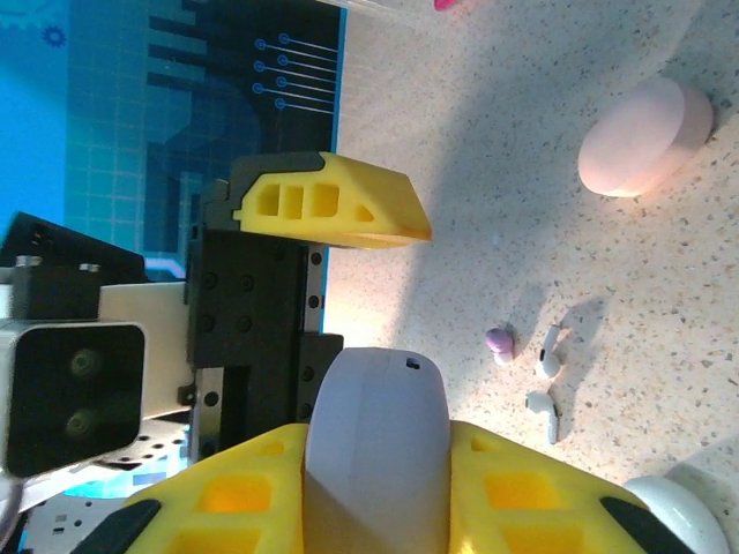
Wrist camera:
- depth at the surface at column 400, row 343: 492 mm
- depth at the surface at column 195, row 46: 730 mm
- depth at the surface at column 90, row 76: 683 mm
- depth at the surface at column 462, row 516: 63 mm
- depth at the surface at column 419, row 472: 73 mm
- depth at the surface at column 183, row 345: 178 mm
